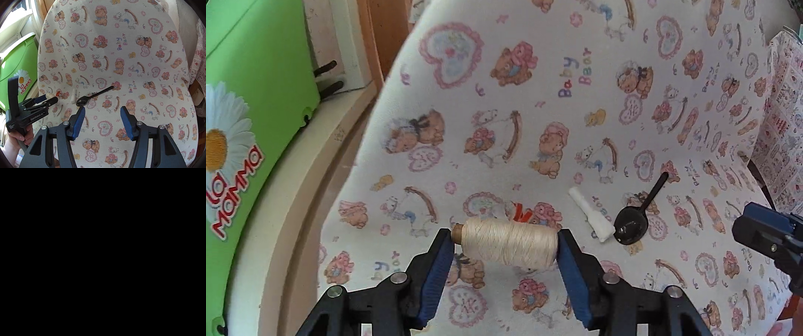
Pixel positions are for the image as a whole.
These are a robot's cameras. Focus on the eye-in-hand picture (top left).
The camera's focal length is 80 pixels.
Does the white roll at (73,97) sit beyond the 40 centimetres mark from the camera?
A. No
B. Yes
A

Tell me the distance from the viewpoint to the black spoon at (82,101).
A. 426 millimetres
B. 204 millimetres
B

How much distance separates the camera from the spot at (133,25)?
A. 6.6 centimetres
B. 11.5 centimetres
B

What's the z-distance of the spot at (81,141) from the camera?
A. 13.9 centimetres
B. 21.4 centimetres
A

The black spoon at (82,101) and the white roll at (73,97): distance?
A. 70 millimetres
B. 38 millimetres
B

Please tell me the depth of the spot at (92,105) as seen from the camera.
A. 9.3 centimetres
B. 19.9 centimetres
B

